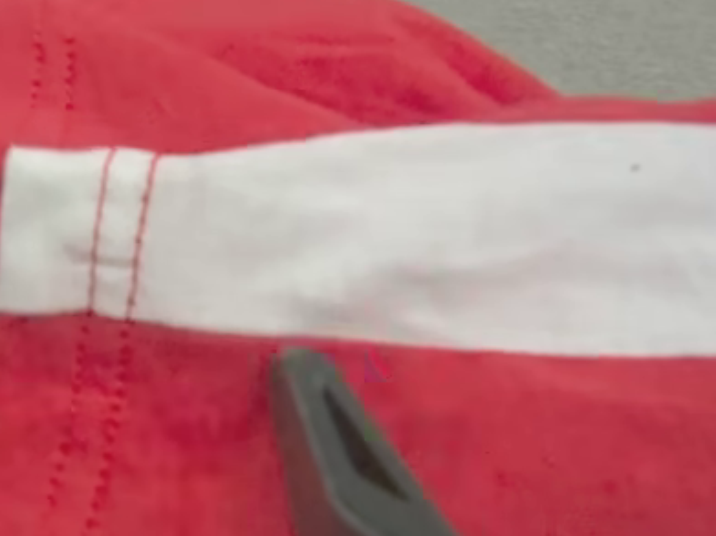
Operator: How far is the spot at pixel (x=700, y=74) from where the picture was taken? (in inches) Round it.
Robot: Roughly 10 inches.
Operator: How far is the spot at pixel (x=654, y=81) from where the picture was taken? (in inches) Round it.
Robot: Roughly 9 inches.
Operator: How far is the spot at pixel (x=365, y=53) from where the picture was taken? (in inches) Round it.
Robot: Roughly 7 inches.
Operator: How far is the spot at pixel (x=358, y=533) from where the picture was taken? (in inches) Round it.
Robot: Roughly 3 inches.
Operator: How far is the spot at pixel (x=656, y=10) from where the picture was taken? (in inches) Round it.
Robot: Roughly 11 inches.
